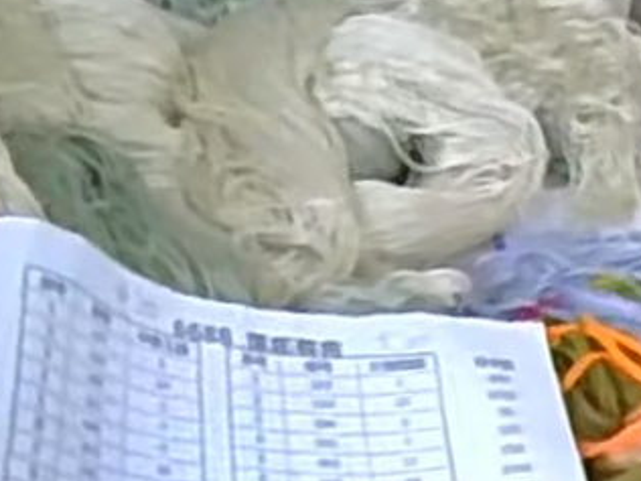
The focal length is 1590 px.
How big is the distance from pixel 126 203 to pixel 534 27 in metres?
0.343

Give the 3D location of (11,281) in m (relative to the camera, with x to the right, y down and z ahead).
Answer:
(-0.087, 0.011, 0.464)

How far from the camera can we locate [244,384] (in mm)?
511

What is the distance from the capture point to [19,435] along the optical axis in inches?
17.46

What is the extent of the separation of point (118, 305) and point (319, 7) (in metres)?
0.305

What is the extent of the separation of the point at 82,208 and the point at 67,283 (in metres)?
0.088

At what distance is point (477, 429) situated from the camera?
1.680ft

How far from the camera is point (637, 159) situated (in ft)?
2.554

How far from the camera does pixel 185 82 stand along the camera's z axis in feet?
2.367

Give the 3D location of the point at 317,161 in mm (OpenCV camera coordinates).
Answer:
(-1, -33, 666)

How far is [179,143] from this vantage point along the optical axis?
0.686m

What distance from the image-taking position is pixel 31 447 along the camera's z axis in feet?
1.460

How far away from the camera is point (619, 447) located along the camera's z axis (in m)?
0.532

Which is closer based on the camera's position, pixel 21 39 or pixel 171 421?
pixel 171 421

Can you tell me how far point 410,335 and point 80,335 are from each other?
0.118m

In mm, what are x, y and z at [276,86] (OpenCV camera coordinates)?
(-19, -68, 713)

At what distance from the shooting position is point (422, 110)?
716 millimetres

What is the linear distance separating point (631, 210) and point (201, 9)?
27.3cm

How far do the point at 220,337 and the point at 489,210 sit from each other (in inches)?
8.40
